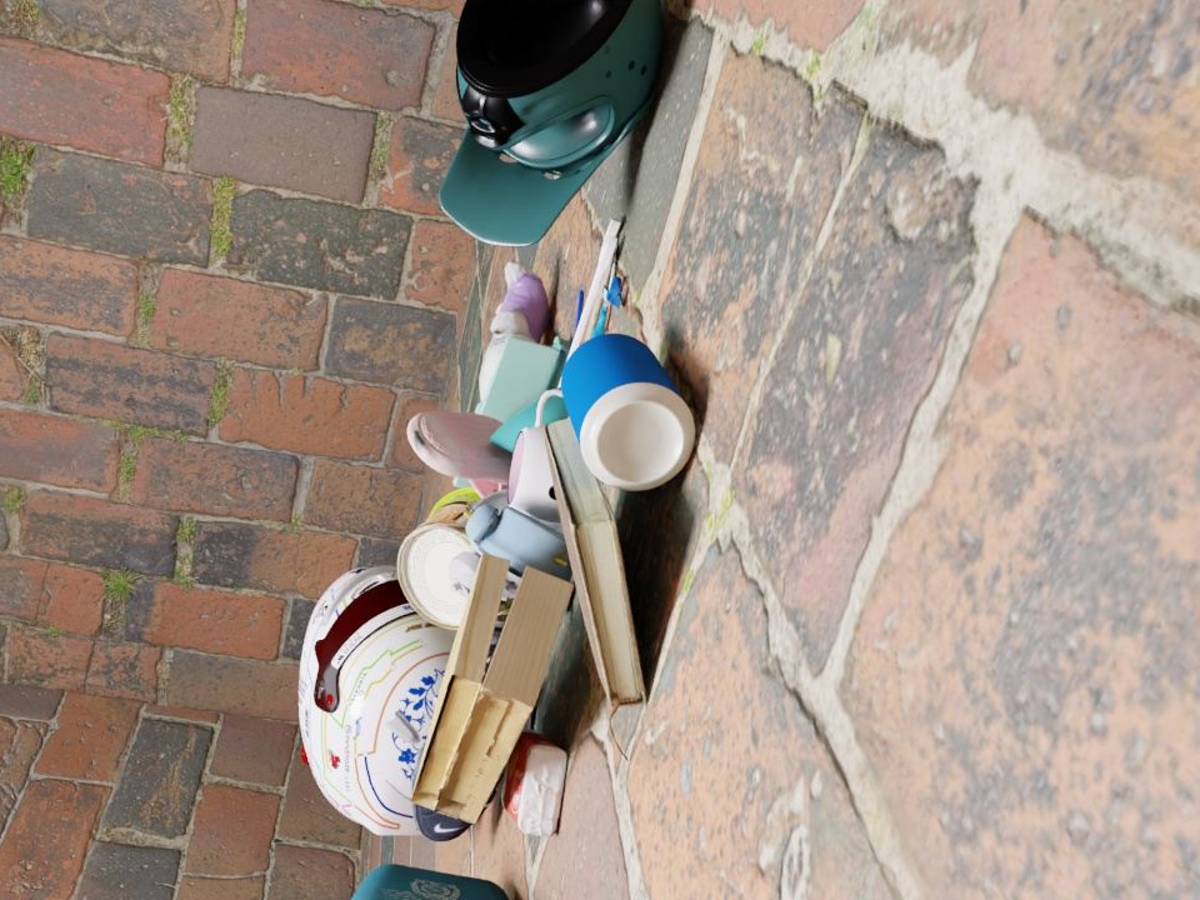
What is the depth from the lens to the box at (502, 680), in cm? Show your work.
Edges: (529, 569), (447, 816)
Physical size across the line of sight: about 22.8 cm
Size in the image = sqrt((529 - 447)^2 + (816 - 569)^2) = 260 px
Focal length: about 1150 px
Distance = focal length * physical size / size in the image = 1150 * 22.8 / 260 = 100.8 cm
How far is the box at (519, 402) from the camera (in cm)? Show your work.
Edges: (558, 337), (494, 444)
Physical size across the line of sight: about 14.2 cm
Size in the image = sqrt((558 - 494)^2 + (444 - 337)^2) = 125 px
Distance = focal length * physical size / size in the image = 1150 * 14.2 / 125 = 130.6 cm
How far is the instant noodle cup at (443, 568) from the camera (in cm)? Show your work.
Edges: (470, 489), (432, 625)
Physical size across the line of sight: about 15.1 cm
Size in the image = sqrt((470 - 432)^2 + (625 - 489)^2) = 141 px
Distance = focal length * physical size / size in the image = 1150 * 15.1 / 141 = 123.2 cm
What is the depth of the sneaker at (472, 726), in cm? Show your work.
Edges: (509, 612), (446, 839)
Physical size across the line of sight: about 24.7 cm
Size in the image = sqrt((509 - 446)^2 + (839 - 612)^2) = 236 px
Distance = focal length * physical size / size in the image = 1150 * 24.7 / 236 = 120.4 cm
